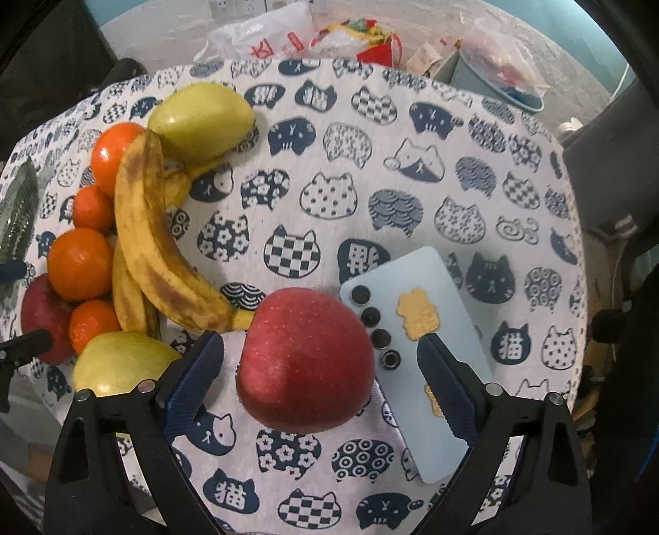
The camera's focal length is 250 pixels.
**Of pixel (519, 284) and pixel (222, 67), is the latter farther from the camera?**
Yep.

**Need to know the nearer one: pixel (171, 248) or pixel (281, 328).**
pixel (281, 328)

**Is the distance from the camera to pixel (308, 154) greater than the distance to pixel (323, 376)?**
Yep.

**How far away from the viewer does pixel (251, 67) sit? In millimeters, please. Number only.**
183

